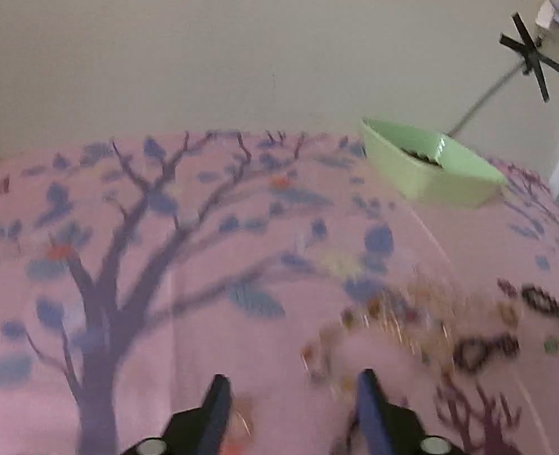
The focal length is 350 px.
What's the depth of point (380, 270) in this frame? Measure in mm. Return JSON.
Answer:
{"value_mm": 277}
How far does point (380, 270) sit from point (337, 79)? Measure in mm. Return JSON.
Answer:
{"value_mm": 292}
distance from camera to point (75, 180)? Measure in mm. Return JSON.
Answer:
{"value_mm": 344}
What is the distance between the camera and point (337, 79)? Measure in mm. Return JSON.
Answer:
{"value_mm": 441}
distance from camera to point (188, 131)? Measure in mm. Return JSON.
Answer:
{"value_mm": 445}
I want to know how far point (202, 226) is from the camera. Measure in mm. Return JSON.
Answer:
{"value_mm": 293}
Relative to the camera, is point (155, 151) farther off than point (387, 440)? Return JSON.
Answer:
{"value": true}
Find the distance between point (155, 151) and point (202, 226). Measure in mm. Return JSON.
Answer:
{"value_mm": 182}
